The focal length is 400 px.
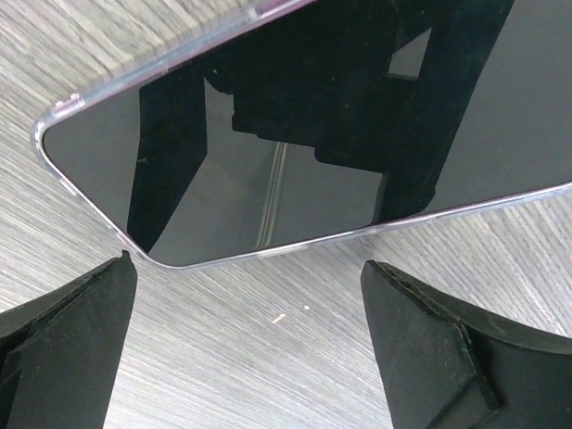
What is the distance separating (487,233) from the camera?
0.468 feet

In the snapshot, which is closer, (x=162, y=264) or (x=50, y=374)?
(x=50, y=374)

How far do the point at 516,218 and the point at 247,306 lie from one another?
11.6 centimetres

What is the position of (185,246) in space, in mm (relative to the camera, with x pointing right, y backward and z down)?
(-37, -144, 12)

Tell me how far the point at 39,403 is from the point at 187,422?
0.29 metres

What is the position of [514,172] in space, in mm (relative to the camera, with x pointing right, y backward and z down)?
(67, -122, -12)

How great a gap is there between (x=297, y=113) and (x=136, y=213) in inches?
2.60

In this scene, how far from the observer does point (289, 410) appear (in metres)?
0.29

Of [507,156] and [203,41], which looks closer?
[203,41]

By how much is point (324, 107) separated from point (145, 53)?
0.05 metres

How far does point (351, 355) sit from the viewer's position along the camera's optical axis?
218 mm

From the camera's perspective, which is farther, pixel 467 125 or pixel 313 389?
pixel 313 389

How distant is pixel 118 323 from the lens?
0.13 meters

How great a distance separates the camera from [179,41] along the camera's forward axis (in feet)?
0.33

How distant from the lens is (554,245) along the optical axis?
5.71 inches

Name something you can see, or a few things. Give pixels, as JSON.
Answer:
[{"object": "clear phone case", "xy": [349, 115]}]

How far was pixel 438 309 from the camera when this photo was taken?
0.10 m

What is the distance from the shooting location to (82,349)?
98mm
